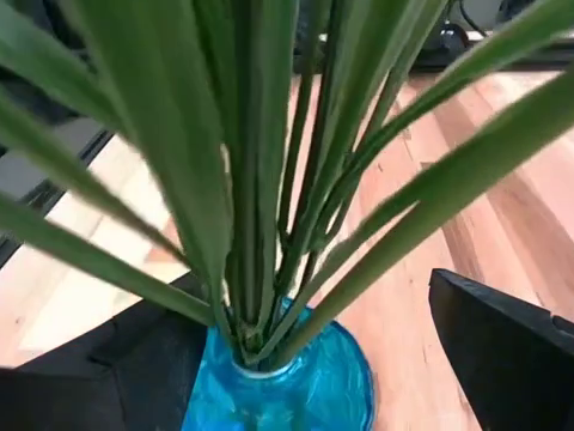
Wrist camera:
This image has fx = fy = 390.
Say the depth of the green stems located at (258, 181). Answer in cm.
6.5 cm

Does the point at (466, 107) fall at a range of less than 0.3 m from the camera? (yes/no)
No

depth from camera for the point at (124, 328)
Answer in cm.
7.0 cm

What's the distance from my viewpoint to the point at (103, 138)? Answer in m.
0.422 m

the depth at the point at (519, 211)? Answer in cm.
29.7 cm

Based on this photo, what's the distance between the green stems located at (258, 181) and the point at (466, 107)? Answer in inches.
17.5 in

